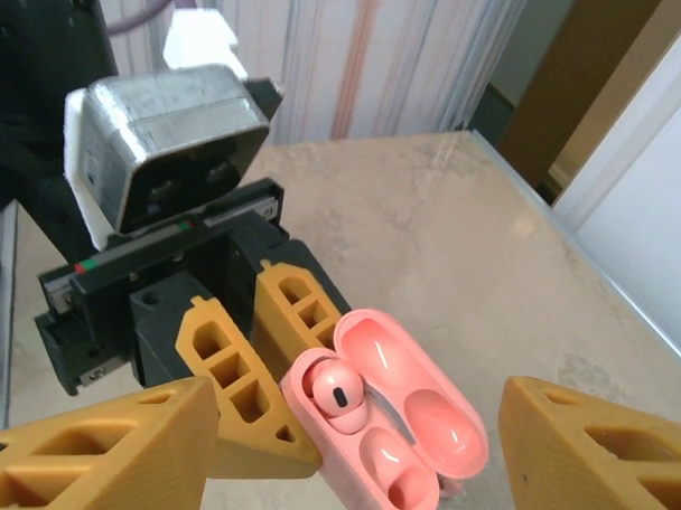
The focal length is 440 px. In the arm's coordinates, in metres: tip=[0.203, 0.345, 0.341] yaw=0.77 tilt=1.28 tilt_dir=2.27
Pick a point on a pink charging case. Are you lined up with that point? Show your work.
Pink charging case: pixel (374, 470)
Where the gripper would land if it went straight down: (322, 494)
Offset right in the image ≈ 0.013 m
Offset up in the image ≈ 0.004 m
Image right, in the arm's axes = (cos(yaw), sin(yaw)) = (cos(0.77), sin(0.77)) = (0.718, 0.696)
Image up, in the arm's axes = (-sin(yaw), cos(yaw)) = (-0.696, 0.718)
Move = offset right × image right + offset up × image up = 0.013 × (0.718, 0.696) + 0.004 × (-0.696, 0.718) = (0.007, 0.012) m
Goal = tip + move = (0.203, 0.345) + (0.007, 0.012) = (0.210, 0.357) m
Distance to move = √(0.007² + 0.012²) = 0.014 m
Lined up (within 0.02 m)? 0.014 < 0.02, so yes
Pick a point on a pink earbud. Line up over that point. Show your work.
Pink earbud: pixel (334, 386)
Where the gripper would land if it went straight down: (322, 494)
Offset right in the image ≈ -0.002 m
Offset up in the image ≈ 0.021 m
Image right, in the arm's axes = (cos(yaw), sin(yaw)) = (cos(0.77), sin(0.77)) = (0.718, 0.696)
Image up, in the arm's axes = (-sin(yaw), cos(yaw)) = (-0.696, 0.718)
Move = offset right × image right + offset up × image up = -0.002 × (0.718, 0.696) + 0.021 × (-0.696, 0.718) = (-0.016, 0.014) m
Goal = tip + move = (0.203, 0.345) + (-0.016, 0.014) = (0.187, 0.359) m
Distance to move = √((-0.016)² + 0.014²) = 0.021 m
Lined up to begin with (within 0.02 m)? 0.021 ≥ 0.02, so no
